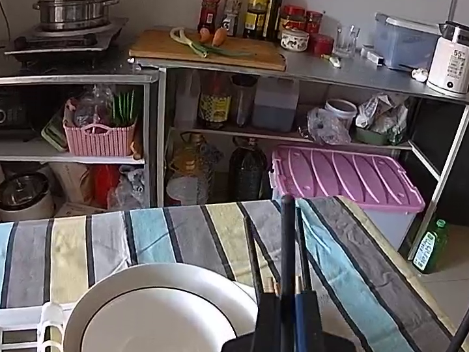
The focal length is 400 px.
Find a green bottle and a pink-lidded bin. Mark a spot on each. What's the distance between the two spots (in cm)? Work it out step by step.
Green bottle: pixel (432, 246), depth ≈ 149.5 cm
Pink-lidded bin: pixel (349, 176), depth ≈ 145.6 cm
Difference across the image ≈ 43.5 cm
Depth difference = 149.5 − 145.6 = 3.9 cm
Distance = √(difference across the image² + depth difference²) = √(43.5² + 3.9²) = 43.7 cm
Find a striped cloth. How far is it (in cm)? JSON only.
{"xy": [43, 241], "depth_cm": 41.4}
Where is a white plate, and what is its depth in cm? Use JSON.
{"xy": [155, 338], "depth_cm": 29.0}
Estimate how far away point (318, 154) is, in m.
1.55
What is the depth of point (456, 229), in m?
1.88
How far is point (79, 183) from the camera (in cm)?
134.5
